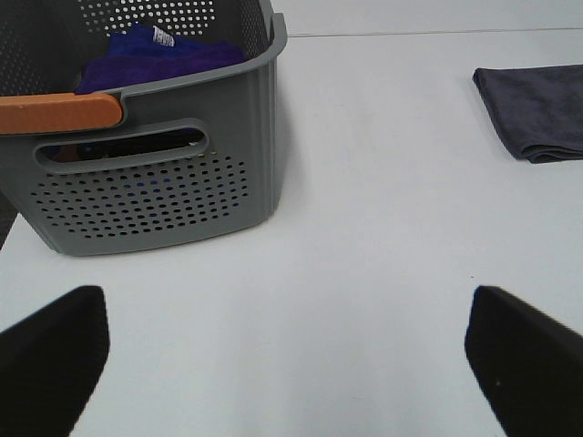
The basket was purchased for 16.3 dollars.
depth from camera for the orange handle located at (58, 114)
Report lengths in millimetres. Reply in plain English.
277 mm.
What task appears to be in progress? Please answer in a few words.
Sorting or folding laundry
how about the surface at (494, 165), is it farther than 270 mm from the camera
yes
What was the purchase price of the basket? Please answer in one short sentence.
The basket was purchased for 16.3 dollars.
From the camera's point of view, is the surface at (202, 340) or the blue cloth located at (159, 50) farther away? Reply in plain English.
My answer is the blue cloth located at (159, 50).
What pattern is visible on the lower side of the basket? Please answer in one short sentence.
The lower side of the basket has rows of small holes.
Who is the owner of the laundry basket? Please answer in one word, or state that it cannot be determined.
Unknown
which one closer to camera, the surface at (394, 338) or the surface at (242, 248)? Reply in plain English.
It looks like the surface at (394, 338) is nearer.
